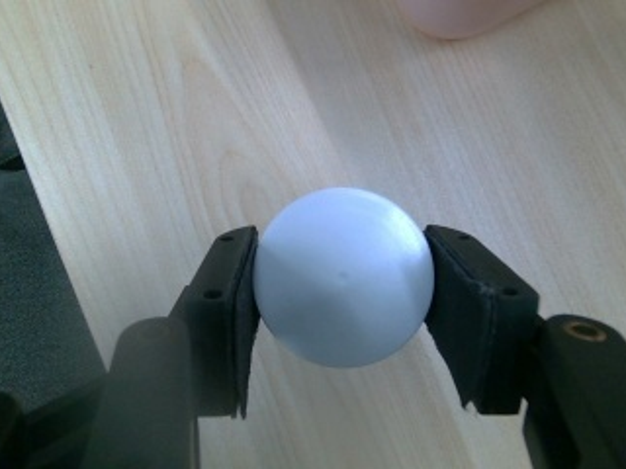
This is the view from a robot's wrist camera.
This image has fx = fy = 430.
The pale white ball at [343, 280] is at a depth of 0.087 m.
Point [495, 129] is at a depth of 0.148 m.
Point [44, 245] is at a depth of 0.237 m.
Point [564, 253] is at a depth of 0.148 m.
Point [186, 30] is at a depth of 0.152 m.
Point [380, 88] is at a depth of 0.150 m.
